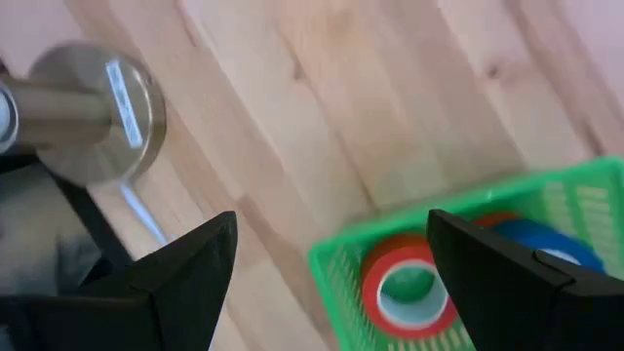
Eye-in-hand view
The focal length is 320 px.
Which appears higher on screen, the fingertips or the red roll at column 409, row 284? The fingertips
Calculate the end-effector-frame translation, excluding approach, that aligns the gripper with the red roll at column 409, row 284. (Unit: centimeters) Right: 5.5 centimeters; down: 8.7 centimeters
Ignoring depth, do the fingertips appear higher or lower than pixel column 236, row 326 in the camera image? Higher
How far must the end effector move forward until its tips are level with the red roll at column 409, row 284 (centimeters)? 7.6 centimeters
